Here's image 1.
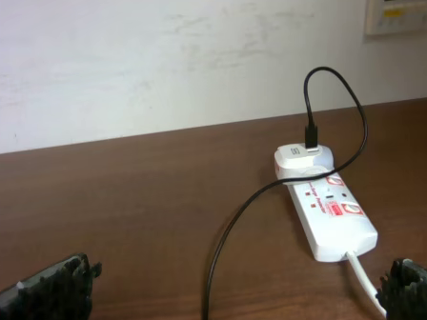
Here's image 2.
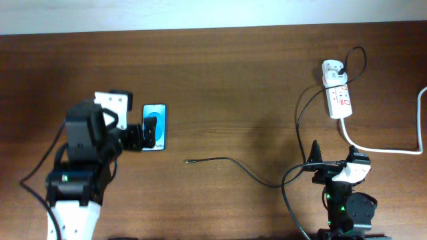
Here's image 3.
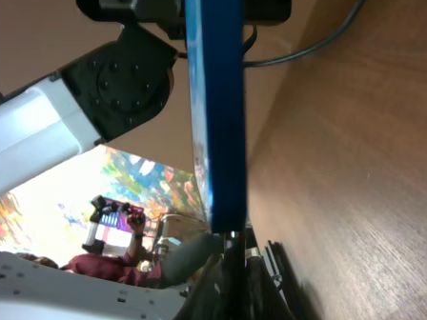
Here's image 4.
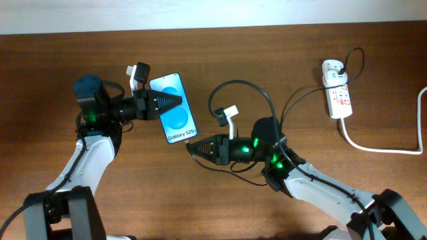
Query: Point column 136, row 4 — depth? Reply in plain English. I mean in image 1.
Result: Approximately 52.3 centimeters.
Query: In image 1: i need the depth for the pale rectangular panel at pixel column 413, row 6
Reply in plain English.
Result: Around 52.2 centimeters.
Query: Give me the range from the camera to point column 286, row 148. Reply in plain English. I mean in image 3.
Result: 64.0 centimeters from the camera.
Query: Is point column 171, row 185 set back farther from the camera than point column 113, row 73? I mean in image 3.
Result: yes
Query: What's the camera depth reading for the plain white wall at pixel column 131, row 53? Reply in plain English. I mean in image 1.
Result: That's 56.1 centimeters.
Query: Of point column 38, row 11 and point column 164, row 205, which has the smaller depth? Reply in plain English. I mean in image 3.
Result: Point column 38, row 11 is closer.
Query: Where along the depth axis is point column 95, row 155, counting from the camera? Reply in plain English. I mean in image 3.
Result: Maybe 259.2 centimeters.
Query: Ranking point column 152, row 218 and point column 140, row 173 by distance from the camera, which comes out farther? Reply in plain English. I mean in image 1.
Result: Point column 140, row 173 is further.
